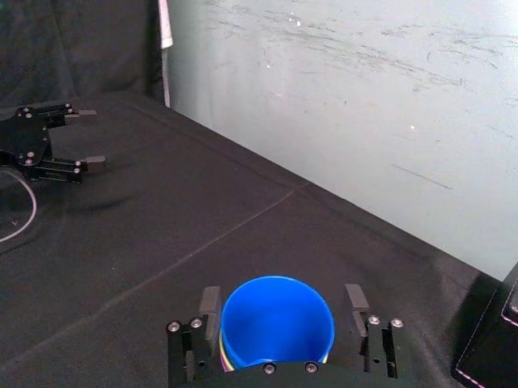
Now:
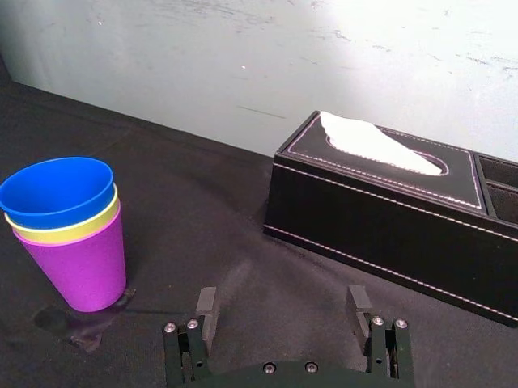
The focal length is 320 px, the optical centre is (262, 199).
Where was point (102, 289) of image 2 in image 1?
out of view
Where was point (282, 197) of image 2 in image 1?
[501, 355]
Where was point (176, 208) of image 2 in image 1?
[343, 309]
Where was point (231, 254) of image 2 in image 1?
out of view
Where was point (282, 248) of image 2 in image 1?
out of view
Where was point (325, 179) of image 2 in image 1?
out of view
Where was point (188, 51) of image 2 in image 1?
[352, 102]
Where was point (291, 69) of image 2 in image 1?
[474, 139]
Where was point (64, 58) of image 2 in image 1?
[228, 93]
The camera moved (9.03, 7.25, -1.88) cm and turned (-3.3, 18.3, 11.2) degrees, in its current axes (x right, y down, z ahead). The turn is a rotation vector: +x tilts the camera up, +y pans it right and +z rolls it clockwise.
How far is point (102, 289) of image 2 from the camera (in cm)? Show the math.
In image 1: out of view, so can't triangulate
Estimated depth ≈ 23.1 cm
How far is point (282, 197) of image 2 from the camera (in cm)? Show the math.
In image 1: (501, 355)
Lens distortion: small
Without the rotation = (501, 355) rotated by (3.3, -18.3, -11.2) degrees = (384, 278)
Shift in x = 384 - 282 = 102 px
Pixels from centre = 384 - 262 = 122 px
Depth = (focal length × move right - pixels from centre × move ahead) / shift = (320 × 9.03 - 122 × (-1.88)) / 102 = (2889.6 - (-229.36)) / 102 = 3118.96 / 102 = 30.6 cm
